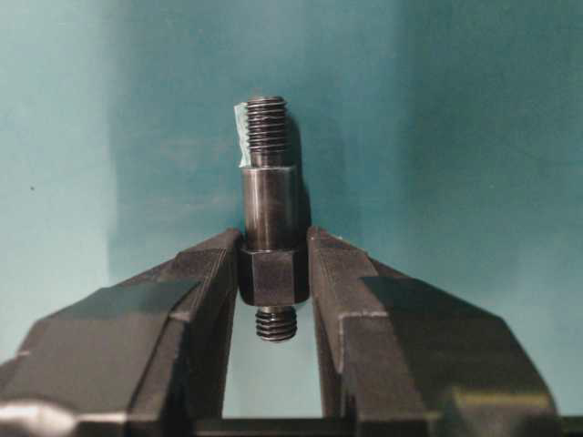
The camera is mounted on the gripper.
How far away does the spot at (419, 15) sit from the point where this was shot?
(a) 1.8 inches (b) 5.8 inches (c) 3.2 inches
b
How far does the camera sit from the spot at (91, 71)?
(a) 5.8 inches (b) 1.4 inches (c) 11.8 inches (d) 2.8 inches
a
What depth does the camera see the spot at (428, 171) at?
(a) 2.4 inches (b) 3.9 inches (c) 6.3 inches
c
